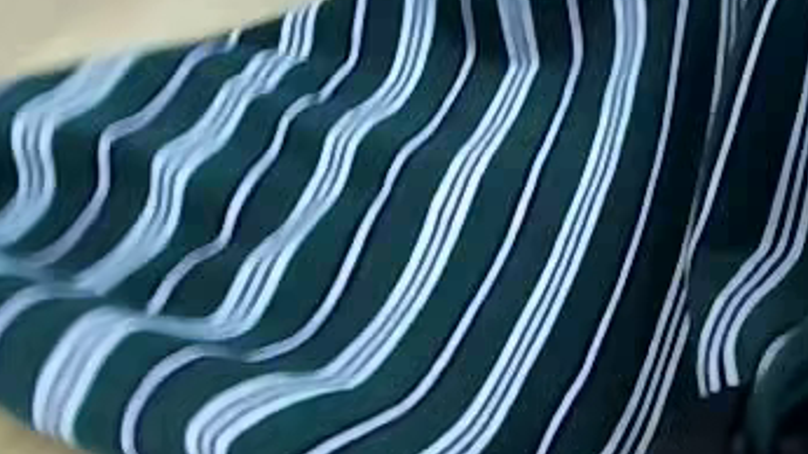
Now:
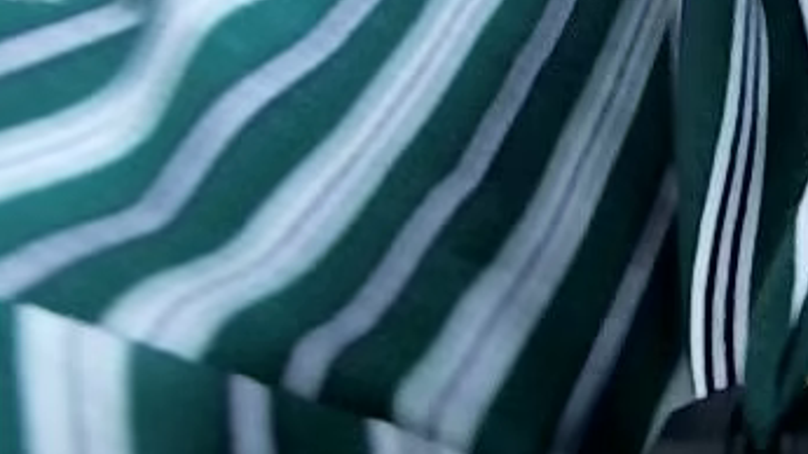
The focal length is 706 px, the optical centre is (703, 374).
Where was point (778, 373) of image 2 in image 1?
on the gripper
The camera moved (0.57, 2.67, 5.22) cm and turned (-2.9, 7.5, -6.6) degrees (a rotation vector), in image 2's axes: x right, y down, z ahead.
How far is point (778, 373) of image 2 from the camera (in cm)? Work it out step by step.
Same point in image 1: it moves with the camera, so can't triangulate
Depth by eye ≈ 8.1 cm
